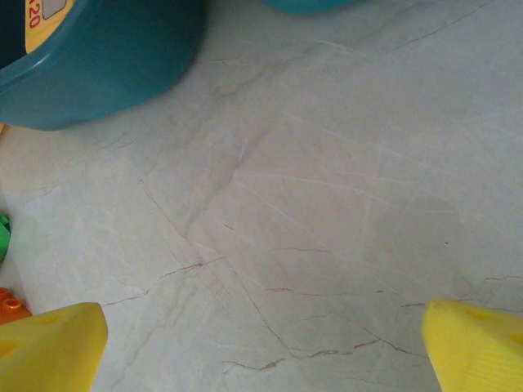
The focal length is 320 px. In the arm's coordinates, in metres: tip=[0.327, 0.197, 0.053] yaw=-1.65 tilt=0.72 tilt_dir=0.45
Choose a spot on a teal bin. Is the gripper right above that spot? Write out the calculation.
Teal bin: pixel (115, 53)
Going straight down, the gripper lands at: (304, 296)
Gap right in the picture ≈ -0.059 m
Gap up in the picture ≈ 0.095 m
Picture right, in the arm's axes = (cos(yaw), sin(yaw)) = (cos(-1.65), sin(-1.65)) = (-0.079, -0.997)
Picture up, in the arm's axes = (-sin(yaw), cos(yaw)) = (0.997, -0.079)
Move = gap right × picture right + gap up × picture up = -0.059 × (-0.079, -0.997) + 0.095 × (0.997, -0.079) = (0.099, 0.051) m
New position = tip + move = (0.327, 0.197) + (0.099, 0.051) = (0.426, 0.248) m
Length of the move = √(0.099² + 0.051²) = 0.111 m
Lined up (within 0.02 m)? 0.111 ≥ 0.02, so no
